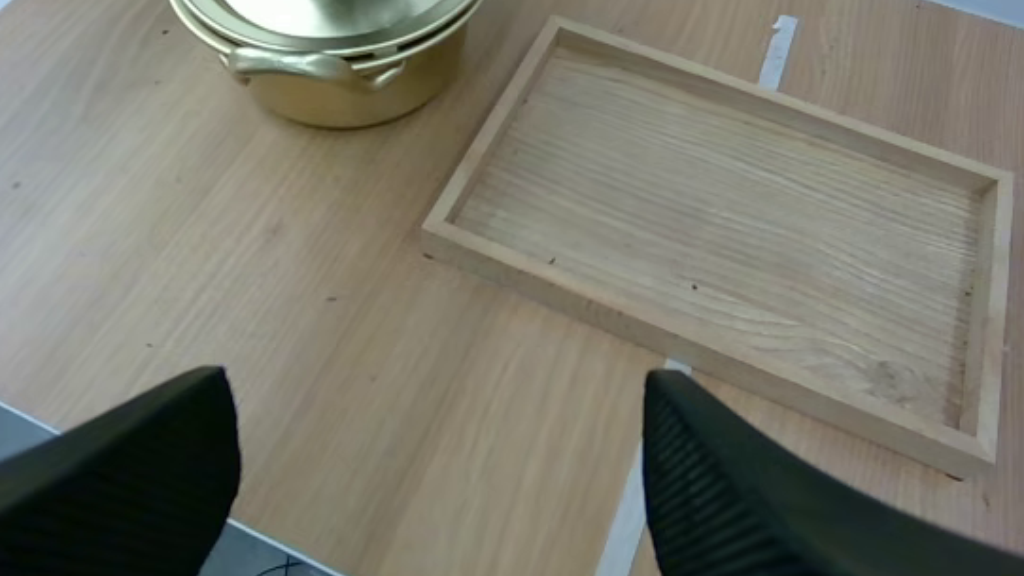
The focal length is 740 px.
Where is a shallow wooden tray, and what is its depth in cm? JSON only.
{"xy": [735, 225], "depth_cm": 36.7}
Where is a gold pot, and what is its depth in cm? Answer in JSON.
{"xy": [339, 70], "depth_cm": 31.2}
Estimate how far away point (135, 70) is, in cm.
41.5
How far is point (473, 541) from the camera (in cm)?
29.0
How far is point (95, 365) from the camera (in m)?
0.322
